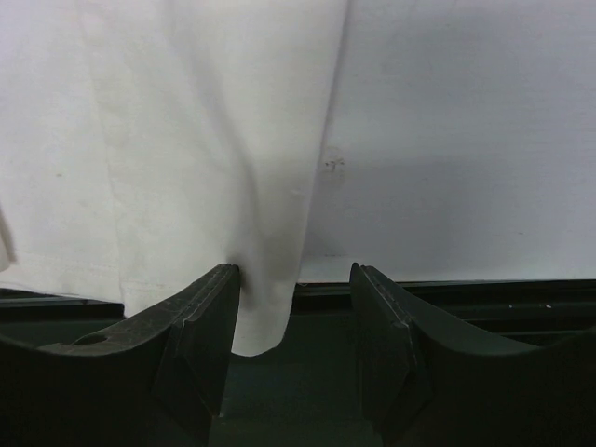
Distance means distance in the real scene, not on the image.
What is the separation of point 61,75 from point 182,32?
4.9 cm

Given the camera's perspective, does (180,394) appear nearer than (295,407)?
Yes

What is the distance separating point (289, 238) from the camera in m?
0.16

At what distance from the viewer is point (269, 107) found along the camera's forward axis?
134 mm

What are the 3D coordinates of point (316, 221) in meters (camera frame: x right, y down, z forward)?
(0.009, 0.000, 0.156)

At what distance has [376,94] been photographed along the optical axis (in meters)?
0.13

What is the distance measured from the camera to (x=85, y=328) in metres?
0.19

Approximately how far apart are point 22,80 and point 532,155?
19.3 centimetres

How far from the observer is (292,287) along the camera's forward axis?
6.74 inches

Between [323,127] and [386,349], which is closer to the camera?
[386,349]

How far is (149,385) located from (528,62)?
5.75 inches

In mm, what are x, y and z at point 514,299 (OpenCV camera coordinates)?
(103, 37, 172)

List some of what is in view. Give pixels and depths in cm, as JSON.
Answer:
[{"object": "table", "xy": [484, 298], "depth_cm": 17.2}]

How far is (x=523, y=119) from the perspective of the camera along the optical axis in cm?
13.2

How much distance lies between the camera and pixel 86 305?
0.19 m

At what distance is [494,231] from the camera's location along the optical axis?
155mm

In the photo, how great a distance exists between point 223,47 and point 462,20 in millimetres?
80
